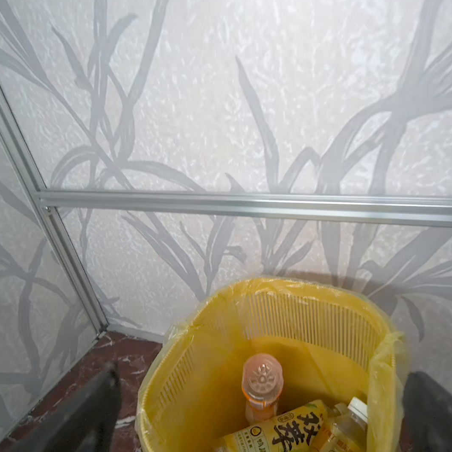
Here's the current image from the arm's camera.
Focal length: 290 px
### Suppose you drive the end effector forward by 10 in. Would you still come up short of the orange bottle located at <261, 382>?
No.

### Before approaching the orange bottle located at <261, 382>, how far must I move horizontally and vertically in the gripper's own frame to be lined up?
Right 0.3 in, down 11.3 in.

